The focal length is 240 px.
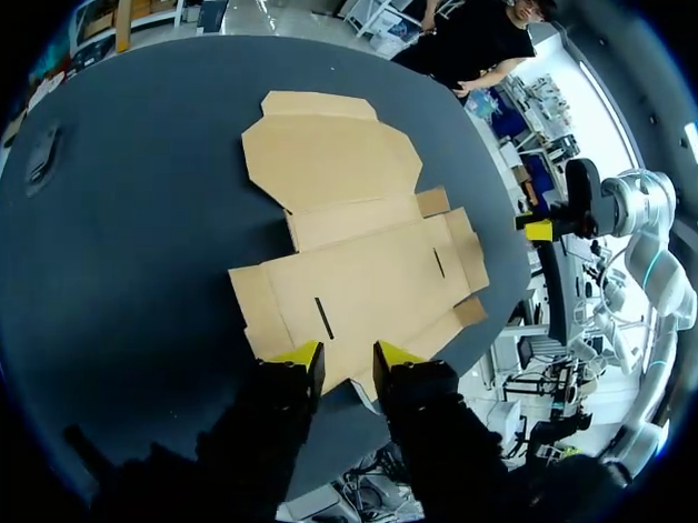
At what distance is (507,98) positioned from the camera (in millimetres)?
2662

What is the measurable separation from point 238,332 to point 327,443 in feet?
0.499

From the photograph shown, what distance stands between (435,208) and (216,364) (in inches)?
12.70

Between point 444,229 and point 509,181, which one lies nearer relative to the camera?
point 444,229

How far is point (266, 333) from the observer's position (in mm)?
172

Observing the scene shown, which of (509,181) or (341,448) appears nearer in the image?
(341,448)

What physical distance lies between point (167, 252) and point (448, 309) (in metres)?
0.349

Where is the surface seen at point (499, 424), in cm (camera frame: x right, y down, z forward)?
(134.5, 148.1, 139.2)

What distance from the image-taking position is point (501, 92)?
2687 mm

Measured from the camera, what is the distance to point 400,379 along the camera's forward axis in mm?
76

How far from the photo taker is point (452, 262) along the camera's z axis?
339 millimetres

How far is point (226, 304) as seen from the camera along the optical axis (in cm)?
18.3

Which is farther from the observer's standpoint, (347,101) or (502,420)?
(502,420)

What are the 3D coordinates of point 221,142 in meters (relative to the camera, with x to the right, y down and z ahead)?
(-0.138, -0.128, 0.204)

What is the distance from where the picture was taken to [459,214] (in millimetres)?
337

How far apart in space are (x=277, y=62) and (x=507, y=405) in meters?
2.583

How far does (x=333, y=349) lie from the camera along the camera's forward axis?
22.1cm

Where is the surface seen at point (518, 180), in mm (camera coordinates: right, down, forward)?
(2789, -1319, 2955)

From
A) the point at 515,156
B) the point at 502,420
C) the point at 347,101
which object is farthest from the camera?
the point at 515,156

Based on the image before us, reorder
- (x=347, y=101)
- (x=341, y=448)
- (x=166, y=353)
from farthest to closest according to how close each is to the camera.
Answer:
(x=347, y=101), (x=341, y=448), (x=166, y=353)

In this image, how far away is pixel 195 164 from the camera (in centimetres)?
18.6

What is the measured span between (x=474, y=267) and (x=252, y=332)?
325 mm

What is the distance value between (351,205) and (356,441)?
0.905 ft
